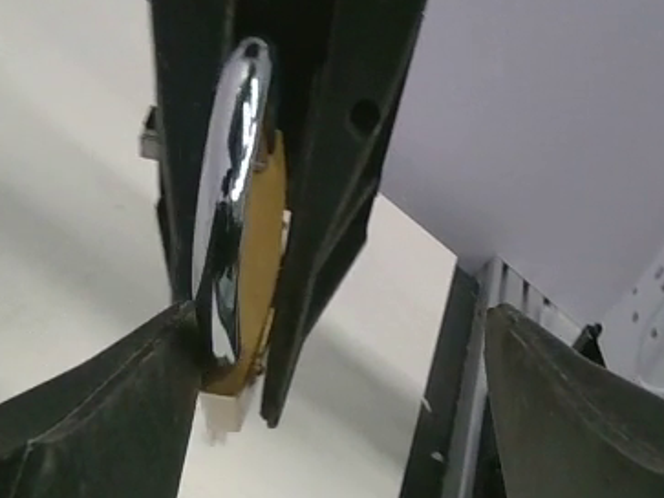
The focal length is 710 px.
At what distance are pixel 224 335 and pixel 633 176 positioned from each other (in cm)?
64.0

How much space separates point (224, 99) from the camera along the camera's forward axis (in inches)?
4.59

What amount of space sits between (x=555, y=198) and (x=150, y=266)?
0.442 metres

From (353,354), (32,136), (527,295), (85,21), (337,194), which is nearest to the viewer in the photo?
(337,194)

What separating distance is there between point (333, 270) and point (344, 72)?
2.74 inches

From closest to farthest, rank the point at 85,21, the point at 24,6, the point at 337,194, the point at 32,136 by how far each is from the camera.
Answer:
the point at 337,194, the point at 32,136, the point at 24,6, the point at 85,21

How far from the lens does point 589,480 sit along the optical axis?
8.4 centimetres

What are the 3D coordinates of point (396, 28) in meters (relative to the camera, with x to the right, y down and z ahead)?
(0.015, -0.052, 0.167)

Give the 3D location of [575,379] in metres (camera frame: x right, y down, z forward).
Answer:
(0.034, 0.019, 0.100)

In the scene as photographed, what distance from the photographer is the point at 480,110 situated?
698mm

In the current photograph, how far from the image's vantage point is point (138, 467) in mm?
107

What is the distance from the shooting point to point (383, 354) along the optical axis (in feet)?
1.738

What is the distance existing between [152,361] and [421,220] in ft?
2.183

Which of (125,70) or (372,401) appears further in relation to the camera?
(125,70)

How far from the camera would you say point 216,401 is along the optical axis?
15.3cm

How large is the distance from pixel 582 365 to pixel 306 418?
1.136 feet

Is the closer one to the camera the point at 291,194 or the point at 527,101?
the point at 291,194

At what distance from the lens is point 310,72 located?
193 millimetres

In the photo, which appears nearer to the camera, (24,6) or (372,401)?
(372,401)

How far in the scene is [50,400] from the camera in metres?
0.095

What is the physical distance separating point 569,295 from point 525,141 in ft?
0.596

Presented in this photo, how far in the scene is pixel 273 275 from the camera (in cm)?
17.4

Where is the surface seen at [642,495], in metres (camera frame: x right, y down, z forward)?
(0.031, 0.024, 0.069)
